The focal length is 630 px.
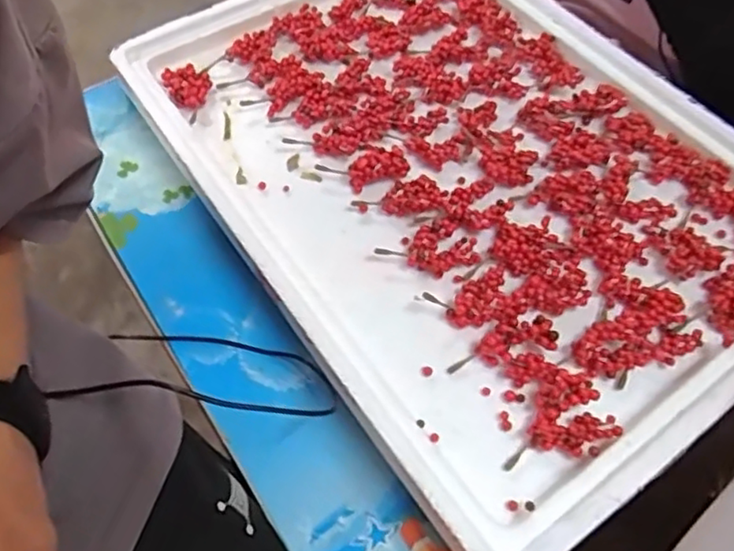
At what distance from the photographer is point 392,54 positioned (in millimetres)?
673

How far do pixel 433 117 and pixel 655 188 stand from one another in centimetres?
22.3

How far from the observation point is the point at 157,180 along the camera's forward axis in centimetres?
60.9

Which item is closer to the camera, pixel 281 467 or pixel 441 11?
pixel 281 467

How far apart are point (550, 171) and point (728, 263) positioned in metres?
0.167

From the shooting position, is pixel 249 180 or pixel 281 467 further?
pixel 249 180

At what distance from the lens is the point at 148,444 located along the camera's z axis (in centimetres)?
43.0

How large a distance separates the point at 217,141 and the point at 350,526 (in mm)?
367

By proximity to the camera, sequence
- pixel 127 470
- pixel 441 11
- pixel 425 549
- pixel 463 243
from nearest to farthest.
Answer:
1. pixel 127 470
2. pixel 425 549
3. pixel 463 243
4. pixel 441 11

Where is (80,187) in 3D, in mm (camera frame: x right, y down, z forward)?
(-179, -55, 381)

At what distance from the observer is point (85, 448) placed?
0.419 m

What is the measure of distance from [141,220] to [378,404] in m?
0.294

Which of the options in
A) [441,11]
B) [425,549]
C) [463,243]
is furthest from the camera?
[441,11]

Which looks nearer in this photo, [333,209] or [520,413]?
[520,413]

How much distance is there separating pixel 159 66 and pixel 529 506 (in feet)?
1.715

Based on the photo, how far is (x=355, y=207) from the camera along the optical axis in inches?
22.62

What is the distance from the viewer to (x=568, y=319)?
531 mm

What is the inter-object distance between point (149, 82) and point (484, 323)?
15.85 inches

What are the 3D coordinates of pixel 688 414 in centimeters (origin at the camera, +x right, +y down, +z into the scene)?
(22.5, 9.5, 46.8)

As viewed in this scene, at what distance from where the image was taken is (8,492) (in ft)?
0.842

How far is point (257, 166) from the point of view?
596 millimetres

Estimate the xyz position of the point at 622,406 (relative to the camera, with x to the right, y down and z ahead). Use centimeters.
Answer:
(19.1, 9.6, 49.8)

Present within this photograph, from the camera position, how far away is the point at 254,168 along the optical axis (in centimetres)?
59.4
